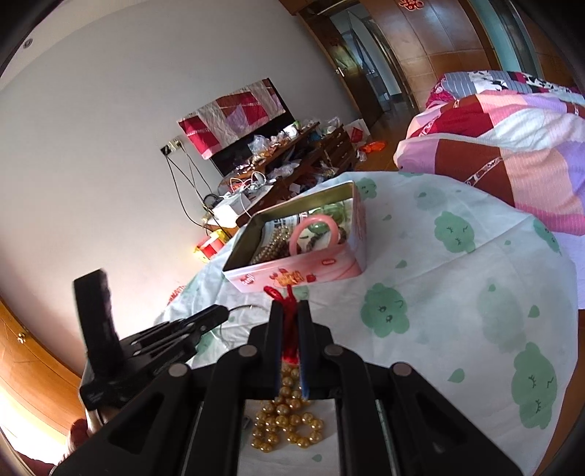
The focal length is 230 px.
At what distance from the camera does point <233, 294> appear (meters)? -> 0.344
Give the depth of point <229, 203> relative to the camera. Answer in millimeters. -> 1195
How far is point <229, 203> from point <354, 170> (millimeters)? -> 1255
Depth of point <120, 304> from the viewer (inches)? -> 48.7
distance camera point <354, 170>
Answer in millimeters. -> 1887
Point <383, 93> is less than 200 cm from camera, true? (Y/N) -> N
